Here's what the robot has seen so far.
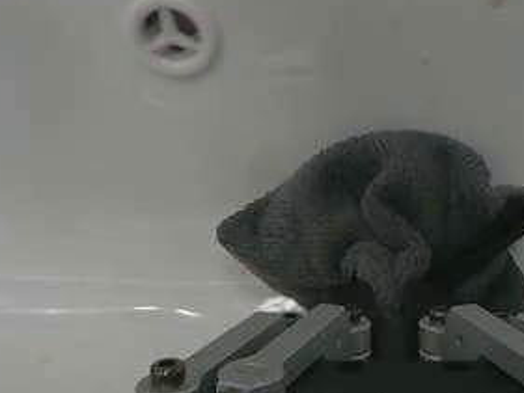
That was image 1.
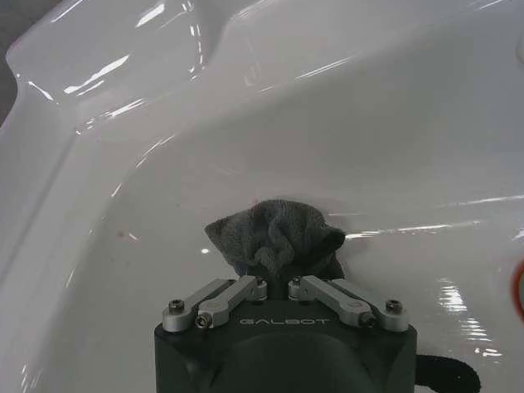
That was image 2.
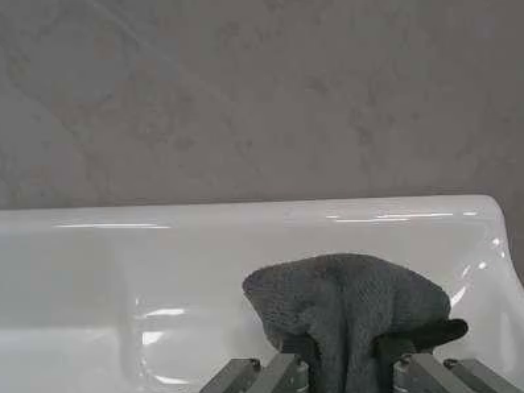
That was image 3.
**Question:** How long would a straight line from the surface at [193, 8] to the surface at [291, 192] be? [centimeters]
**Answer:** Close to 11.2 centimeters.

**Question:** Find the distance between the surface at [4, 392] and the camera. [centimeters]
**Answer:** The camera is 28.1 centimeters from the surface at [4, 392].

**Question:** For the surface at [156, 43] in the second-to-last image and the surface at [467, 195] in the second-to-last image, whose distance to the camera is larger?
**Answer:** The surface at [156, 43] in the second-to-last image, I'd say.

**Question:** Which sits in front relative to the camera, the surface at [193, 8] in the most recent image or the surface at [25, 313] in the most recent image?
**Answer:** The surface at [193, 8] in the most recent image, it seems.

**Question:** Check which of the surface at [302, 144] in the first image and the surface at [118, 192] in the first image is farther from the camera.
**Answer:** The surface at [118, 192] in the first image, by depth.

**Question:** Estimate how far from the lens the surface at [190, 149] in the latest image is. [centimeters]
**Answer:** Looks like 30.1 centimeters.

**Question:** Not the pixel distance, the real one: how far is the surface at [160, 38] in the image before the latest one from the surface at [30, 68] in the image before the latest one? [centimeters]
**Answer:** It's about 15.3 centimeters.

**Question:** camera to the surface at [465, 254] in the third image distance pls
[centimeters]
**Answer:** It's 28.1 centimeters away.

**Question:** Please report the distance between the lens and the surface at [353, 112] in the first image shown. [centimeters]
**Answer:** Looks like 21.8 centimeters.

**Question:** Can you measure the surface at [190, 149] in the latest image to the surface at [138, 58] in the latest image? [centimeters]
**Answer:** It comes to 5.5 centimeters.

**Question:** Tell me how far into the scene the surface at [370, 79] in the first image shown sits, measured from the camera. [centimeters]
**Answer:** I'd estimate 21.1 centimeters.

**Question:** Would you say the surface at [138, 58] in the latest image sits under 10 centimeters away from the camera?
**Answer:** No.

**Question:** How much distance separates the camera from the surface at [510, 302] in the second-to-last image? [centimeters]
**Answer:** That's 20.4 centimeters.

